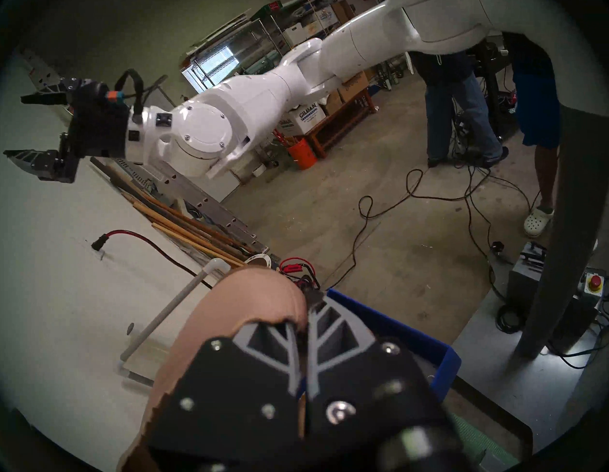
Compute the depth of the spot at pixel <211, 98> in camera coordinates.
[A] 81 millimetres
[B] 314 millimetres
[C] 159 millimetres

[B]

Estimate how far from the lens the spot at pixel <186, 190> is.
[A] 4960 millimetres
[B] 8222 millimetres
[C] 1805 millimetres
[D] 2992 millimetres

[C]

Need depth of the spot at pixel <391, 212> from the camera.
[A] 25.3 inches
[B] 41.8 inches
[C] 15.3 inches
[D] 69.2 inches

[D]

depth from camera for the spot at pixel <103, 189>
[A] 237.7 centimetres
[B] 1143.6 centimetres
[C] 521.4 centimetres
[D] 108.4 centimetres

[D]

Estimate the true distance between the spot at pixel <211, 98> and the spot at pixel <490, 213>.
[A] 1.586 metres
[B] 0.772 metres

[A]

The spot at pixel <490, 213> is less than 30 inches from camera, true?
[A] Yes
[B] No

[B]

